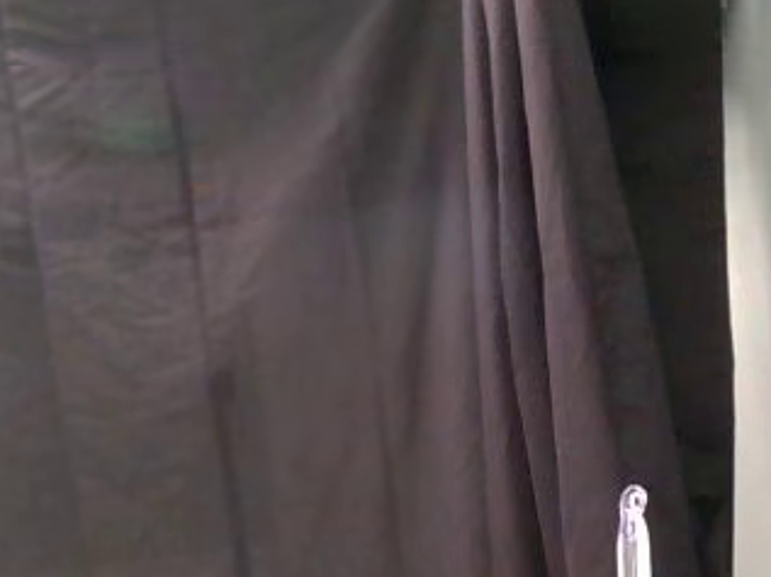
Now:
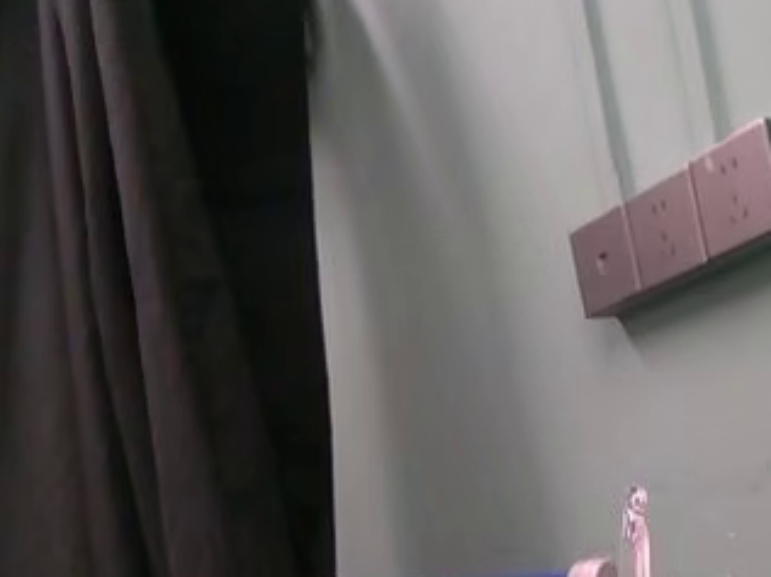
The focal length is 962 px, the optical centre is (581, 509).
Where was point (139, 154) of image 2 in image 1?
[554, 120]
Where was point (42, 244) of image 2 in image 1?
[456, 227]
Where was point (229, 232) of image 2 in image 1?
[636, 206]
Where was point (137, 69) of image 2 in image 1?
[555, 29]
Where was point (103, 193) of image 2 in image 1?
[516, 166]
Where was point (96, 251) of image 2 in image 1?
[507, 228]
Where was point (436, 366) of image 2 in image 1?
out of view
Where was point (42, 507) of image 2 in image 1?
[445, 494]
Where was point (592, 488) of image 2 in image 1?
out of view
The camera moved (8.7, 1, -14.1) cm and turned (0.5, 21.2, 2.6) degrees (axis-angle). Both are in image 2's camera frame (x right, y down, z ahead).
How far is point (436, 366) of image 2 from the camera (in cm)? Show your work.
Match in image 1: out of view, so can't triangulate
Estimated depth ≈ 125.4 cm
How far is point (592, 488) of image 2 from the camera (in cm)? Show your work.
Match in image 1: out of view, so can't triangulate
Estimated depth ≈ 103.8 cm
